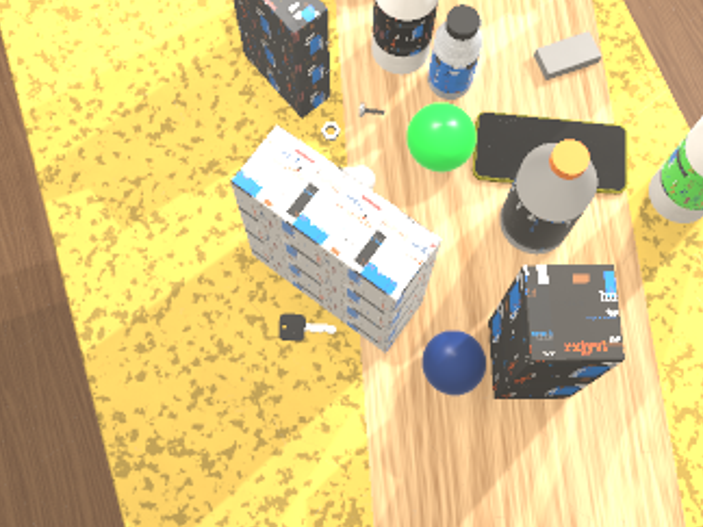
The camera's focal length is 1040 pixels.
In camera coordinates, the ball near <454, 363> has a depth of 90.9 cm.
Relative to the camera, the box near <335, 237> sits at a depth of 77.3 cm.
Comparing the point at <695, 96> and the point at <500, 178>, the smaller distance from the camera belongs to the point at <500, 178>.
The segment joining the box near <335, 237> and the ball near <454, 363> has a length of 19.8 cm.
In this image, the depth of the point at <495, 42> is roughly 105.1 cm.
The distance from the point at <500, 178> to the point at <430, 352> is 19.4 cm.
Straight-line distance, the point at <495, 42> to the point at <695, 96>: 95.2 cm.
